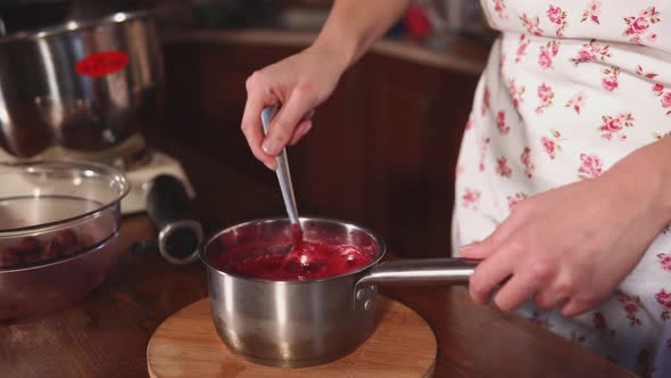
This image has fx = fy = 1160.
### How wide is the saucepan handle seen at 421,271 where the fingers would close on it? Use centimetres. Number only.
2.1

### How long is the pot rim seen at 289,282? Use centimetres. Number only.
17.0

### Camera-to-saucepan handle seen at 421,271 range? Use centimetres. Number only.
98.2

